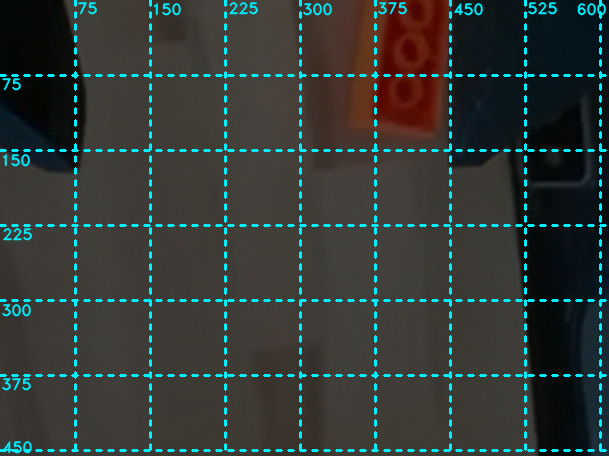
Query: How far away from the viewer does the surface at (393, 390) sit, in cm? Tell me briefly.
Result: The surface at (393, 390) sits 38.9 cm from the camera.
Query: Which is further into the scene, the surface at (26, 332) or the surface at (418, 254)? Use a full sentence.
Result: Comparing the surface at (418, 254) and the surface at (26, 332), the more distant object is the surface at (418, 254).
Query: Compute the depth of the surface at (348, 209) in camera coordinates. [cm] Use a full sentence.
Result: The estimated depth of the surface at (348, 209) from the camera is 37.8 cm.
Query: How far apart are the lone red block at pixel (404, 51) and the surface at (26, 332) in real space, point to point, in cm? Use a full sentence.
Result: The distance of the lone red block at pixel (404, 51) from the surface at (26, 332) is about 18.4 cm.
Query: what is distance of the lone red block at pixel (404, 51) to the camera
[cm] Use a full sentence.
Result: From the viewpoint of this photo, the lone red block at pixel (404, 51) is 37.0 cm away.
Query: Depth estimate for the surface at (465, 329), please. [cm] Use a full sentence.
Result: Along the camera's viewing axis, the surface at (465, 329) is 40.0 cm out.
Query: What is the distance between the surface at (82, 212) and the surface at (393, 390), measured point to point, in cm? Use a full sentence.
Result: As the crow flies, the surface at (82, 212) to the surface at (393, 390) is 15.1 cm.
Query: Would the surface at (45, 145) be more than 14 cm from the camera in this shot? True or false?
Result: False
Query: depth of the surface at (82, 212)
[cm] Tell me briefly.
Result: The depth at the surface at (82, 212) is 34.2 cm.
